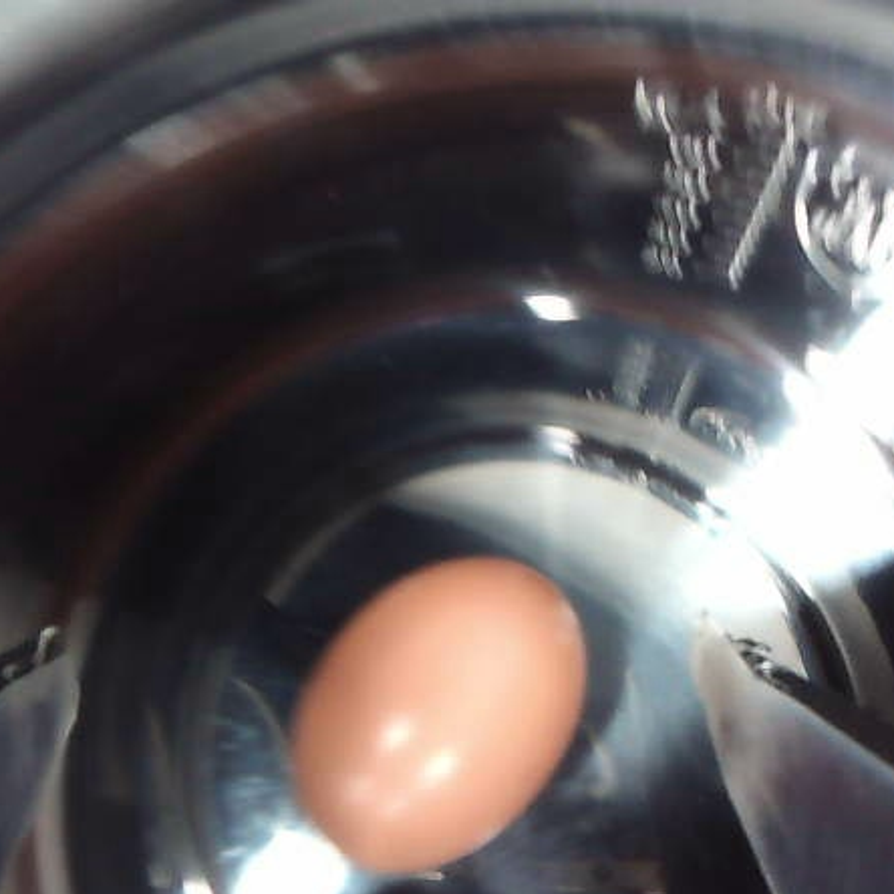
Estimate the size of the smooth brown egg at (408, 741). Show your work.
Physical span ≈ 5.6 cm
Edge pixels: (320, 830), (560, 590)
Apparent span = √((560 - 320)² + (830 - 590)²) = 339 px
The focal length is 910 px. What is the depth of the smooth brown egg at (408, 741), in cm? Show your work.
Depth = focal length × physical span / apparent span = 910 × 5.6 / 339 = 15.0 cm
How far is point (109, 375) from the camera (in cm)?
16.1
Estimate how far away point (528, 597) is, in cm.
15.1
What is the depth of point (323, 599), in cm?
20.6
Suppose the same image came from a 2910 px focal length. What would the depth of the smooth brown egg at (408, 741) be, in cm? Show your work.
Depth = focal length × physical span / apparent span = 2910 × 5.6 / 339 = 48.1 cm
